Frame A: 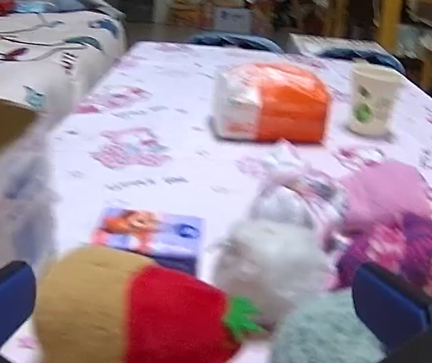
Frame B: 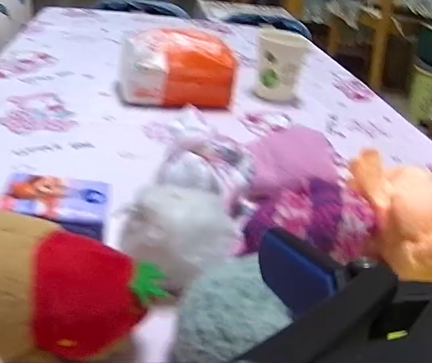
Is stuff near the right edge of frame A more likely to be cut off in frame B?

no

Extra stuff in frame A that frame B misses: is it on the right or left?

left

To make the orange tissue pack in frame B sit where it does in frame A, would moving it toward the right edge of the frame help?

yes

